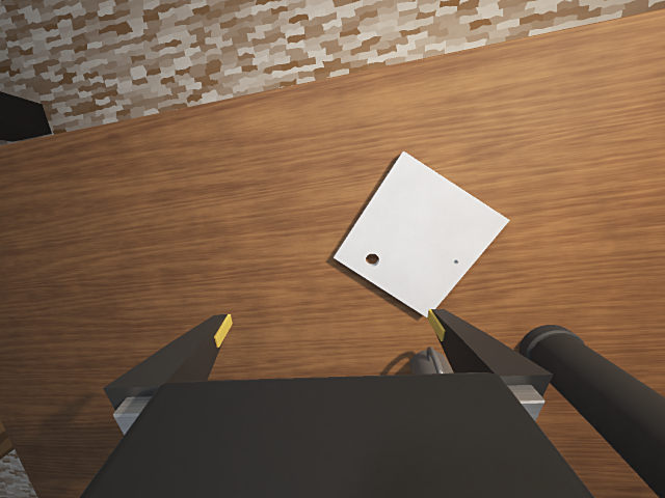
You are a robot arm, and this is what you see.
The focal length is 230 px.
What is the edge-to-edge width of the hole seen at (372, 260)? 23 millimeters
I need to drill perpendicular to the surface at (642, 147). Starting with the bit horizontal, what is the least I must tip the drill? 90 deg
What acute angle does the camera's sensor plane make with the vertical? 76 deg
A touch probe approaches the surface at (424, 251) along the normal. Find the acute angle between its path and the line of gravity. 0 deg
